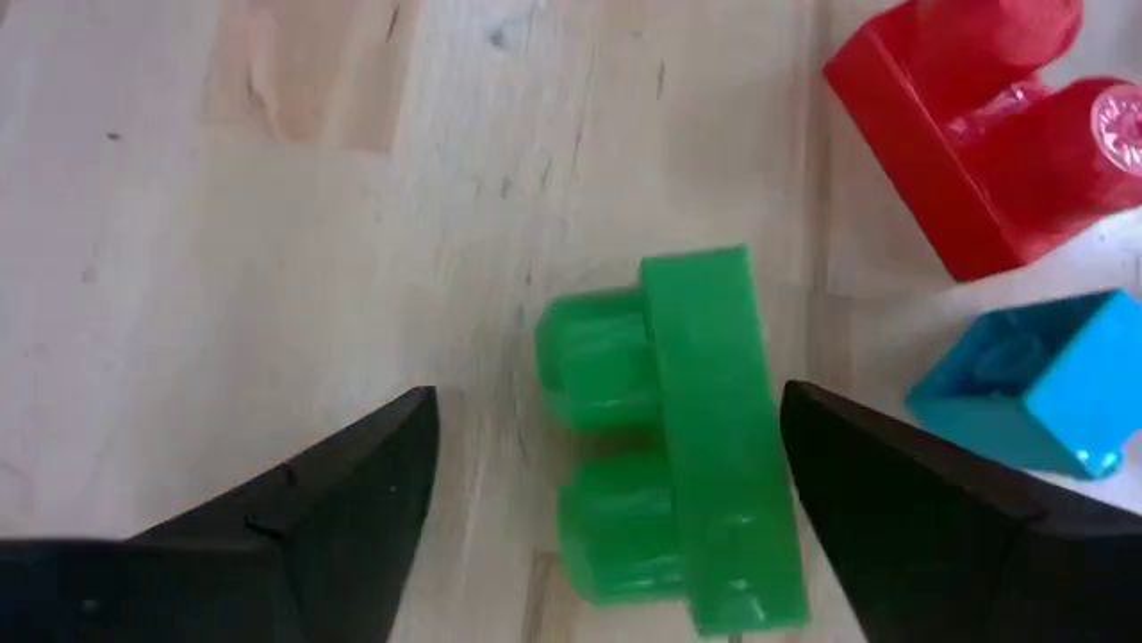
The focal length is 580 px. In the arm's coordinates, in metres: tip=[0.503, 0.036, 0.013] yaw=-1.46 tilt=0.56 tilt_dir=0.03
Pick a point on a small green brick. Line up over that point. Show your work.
Small green brick: pixel (675, 429)
Where the gripper would land: (623, 414)
Gap right in the picture ≈ 0.007 m
Gap up in the picture ≈ -0.003 m
Picture right, in the arm's axes = (cos(yaw), sin(yaw)) = (cos(-1.46), sin(-1.46)) = (0.111, -0.994)
Picture up, in the arm's axes = (-sin(yaw), cos(yaw)) = (0.994, 0.111)
Move = gap right × picture right + gap up × picture up = 0.007 × (0.111, -0.994) + (-0.003) × (0.994, 0.111) = (-0.002, -0.007) m
New position = tip + move = (0.503, 0.036) + (-0.002, -0.007) = (0.501, 0.029) m
Distance to move = √((-0.002)² + (-0.007)²) = 0.007 m
Already lined up (within 0.02 m)? 0.007 < 0.02, so yes
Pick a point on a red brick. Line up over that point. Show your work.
Red brick: pixel (991, 124)
Where the gripper would land: (623, 414)
Gap right in the picture ≈ 0.080 m
Gap up in the picture ≈ 0.061 m
Picture right, in the arm's axes = (cos(yaw), sin(yaw)) = (cos(-1.46), sin(-1.46)) = (0.111, -0.994)
Picture up, in the arm's axes = (-sin(yaw), cos(yaw)) = (0.994, 0.111)
Move = gap right × picture right + gap up × picture up = 0.080 × (0.111, -0.994) + 0.061 × (0.994, 0.111) = (0.070, -0.073) m
New position = tip + move = (0.503, 0.036) + (0.070, -0.073) = (0.573, -0.037) m
Distance to move = √(0.070² + (-0.073)²) = 0.101 m
Already lined up (within 0.02 m)? 0.101 ≥ 0.02, so no
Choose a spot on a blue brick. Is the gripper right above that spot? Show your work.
Blue brick: pixel (1046, 379)
Where the gripper would land: (623, 414)
Gap right in the picture ≈ 0.078 m
Gap up in the picture ≈ 0.006 m
Picture right, in the arm's axes = (cos(yaw), sin(yaw)) = (cos(-1.46), sin(-1.46)) = (0.111, -0.994)
Picture up, in the arm's axes = (-sin(yaw), cos(yaw)) = (0.994, 0.111)
Move = gap right × picture right + gap up × picture up = 0.078 × (0.111, -0.994) + 0.006 × (0.994, 0.111) = (0.015, -0.077) m
New position = tip + move = (0.503, 0.036) + (0.015, -0.077) = (0.518, -0.041) m
Distance to move = √(0.015² + (-0.077)²) = 0.078 m
Lined up (within 0.02 m)? 0.078 ≥ 0.02, so no
